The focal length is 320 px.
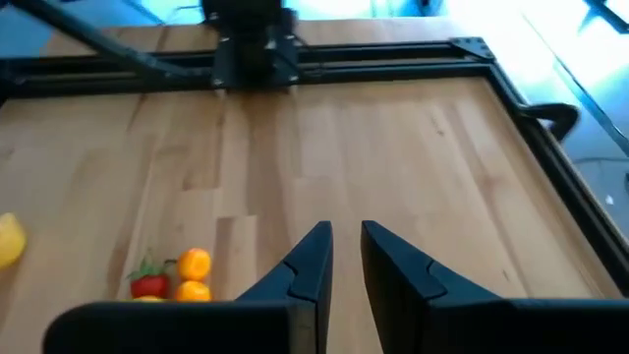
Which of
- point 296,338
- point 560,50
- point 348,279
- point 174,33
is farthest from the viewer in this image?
point 560,50

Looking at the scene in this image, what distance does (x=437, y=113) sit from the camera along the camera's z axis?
0.460 meters

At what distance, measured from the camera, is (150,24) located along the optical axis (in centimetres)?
57.3

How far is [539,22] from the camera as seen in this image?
2250mm

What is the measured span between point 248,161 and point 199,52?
22.5cm

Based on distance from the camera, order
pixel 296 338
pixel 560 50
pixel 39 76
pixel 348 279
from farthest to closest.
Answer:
pixel 560 50
pixel 39 76
pixel 348 279
pixel 296 338

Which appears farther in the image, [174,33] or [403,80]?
[174,33]

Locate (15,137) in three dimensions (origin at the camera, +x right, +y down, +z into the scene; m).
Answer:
(-0.401, -0.051, 0.412)

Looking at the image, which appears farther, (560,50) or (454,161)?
(560,50)

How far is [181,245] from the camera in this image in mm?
333

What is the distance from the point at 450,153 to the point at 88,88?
51.8 cm

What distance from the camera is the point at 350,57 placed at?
51.4 cm

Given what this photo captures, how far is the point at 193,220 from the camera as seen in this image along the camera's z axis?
1.148 feet

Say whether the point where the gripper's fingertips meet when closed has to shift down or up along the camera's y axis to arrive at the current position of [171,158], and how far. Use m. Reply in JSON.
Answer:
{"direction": "up", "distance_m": 0.041}

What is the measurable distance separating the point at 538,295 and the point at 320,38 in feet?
1.557

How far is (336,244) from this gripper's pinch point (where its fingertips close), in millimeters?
236

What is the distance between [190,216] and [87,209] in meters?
0.117

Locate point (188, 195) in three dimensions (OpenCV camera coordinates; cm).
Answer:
(-15.4, 2.2, 36.9)

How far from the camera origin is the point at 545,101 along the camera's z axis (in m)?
0.453

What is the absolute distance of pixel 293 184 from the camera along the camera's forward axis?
0.383 metres

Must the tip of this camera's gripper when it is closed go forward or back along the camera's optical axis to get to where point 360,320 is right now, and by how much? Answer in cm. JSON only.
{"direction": "forward", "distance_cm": 18.6}

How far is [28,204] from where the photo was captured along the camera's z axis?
0.356m

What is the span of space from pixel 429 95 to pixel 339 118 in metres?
0.149

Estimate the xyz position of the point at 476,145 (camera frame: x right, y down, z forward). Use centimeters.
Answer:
(20.9, -4.2, 42.6)

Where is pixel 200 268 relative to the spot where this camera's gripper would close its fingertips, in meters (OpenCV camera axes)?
(-0.124, 0.069, 0.191)

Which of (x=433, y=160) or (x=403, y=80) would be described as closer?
(x=433, y=160)

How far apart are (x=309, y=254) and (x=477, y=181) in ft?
1.217
